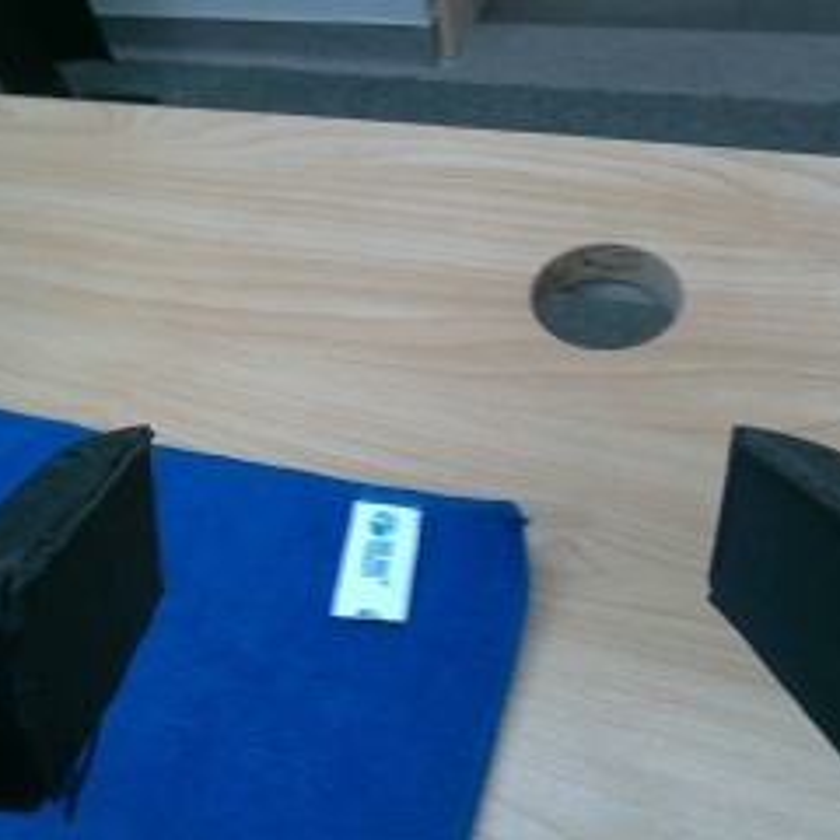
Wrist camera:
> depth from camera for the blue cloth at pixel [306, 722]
about 19.2 cm
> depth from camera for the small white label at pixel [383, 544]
about 21.7 cm
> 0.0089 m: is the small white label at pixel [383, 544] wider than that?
yes
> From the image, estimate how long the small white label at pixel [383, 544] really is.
about 3.4 cm
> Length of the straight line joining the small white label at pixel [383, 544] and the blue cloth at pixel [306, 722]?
about 5.2 cm
